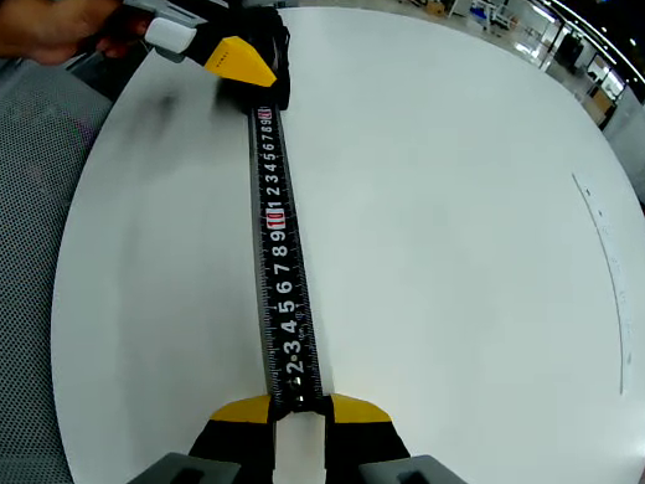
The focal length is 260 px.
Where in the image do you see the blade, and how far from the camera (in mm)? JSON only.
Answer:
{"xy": [280, 284], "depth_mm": 121}

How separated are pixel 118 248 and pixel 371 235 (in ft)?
0.560

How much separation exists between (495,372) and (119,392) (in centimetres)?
23.7

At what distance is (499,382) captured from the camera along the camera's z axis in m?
0.120

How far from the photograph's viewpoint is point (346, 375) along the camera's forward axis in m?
0.122

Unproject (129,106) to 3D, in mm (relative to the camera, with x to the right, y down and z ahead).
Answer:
(-214, -163, 210)

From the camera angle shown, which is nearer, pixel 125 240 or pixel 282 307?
pixel 282 307

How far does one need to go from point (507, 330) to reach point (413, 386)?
0.076m

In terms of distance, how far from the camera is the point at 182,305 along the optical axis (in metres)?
0.132

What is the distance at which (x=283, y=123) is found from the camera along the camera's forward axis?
7.32 inches

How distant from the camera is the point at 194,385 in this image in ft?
0.377

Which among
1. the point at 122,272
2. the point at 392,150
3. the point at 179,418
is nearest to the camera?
the point at 179,418

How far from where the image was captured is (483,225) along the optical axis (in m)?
0.161

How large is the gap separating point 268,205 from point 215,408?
11.6 cm

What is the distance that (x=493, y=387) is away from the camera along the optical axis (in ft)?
0.390

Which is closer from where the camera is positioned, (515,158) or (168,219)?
(168,219)

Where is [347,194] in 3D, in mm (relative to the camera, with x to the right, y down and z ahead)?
(16, -30, 163)

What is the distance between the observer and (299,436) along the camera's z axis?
0.108 m
